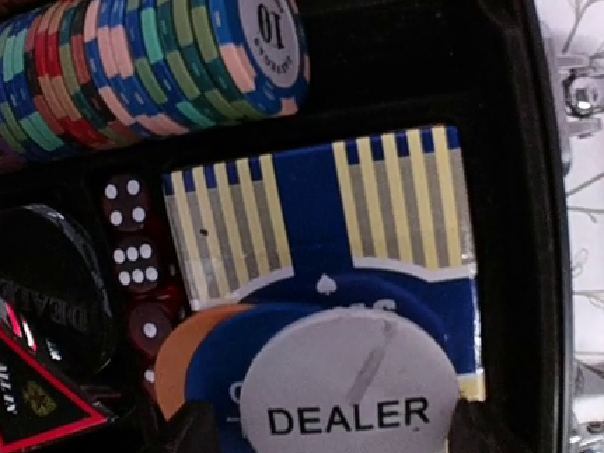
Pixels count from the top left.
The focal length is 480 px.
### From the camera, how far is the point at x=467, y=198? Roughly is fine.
about 0.09 m

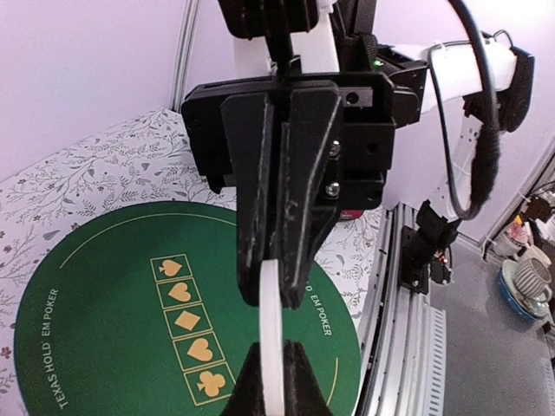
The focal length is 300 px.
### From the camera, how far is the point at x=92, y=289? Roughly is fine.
about 0.34 m

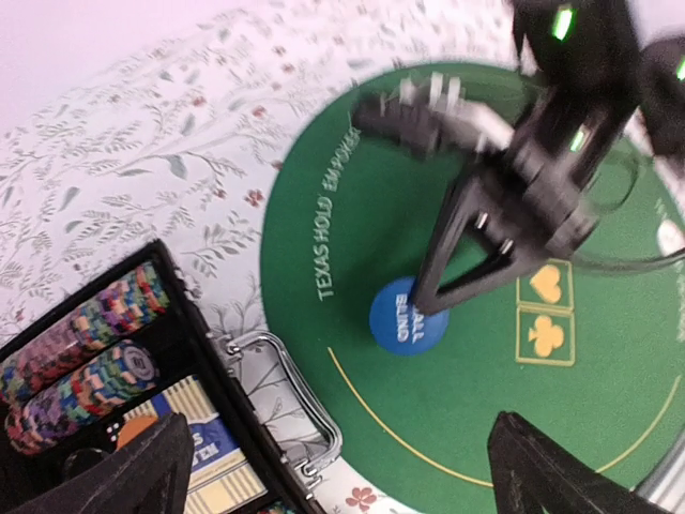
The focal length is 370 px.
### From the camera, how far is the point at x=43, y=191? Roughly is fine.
about 0.31 m

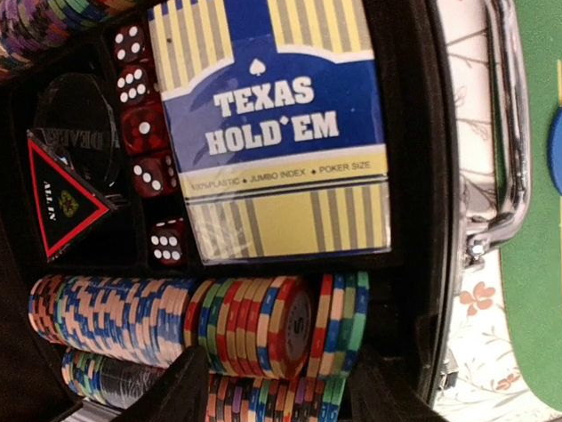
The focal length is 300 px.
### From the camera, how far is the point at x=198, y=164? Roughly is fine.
about 0.09 m

